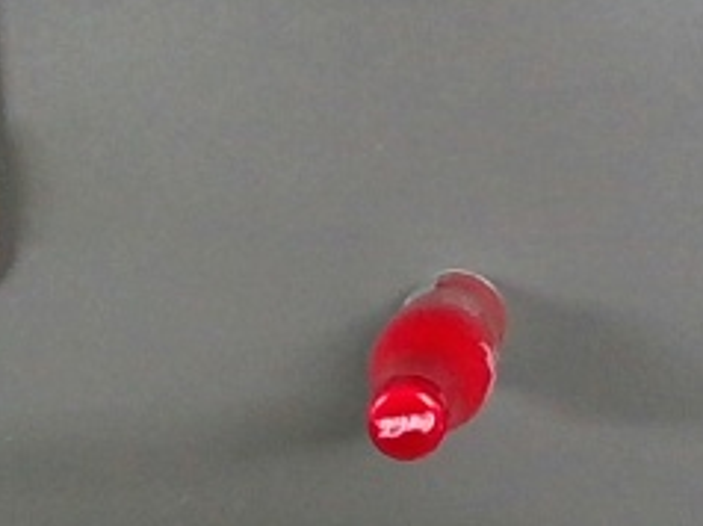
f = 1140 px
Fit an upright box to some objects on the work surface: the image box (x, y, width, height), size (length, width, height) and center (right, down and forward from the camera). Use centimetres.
1. red bottle: [366, 272, 142, 189]; [4.6, 4.0, 19.1]; [4.2, 3.2, 48.8] cm

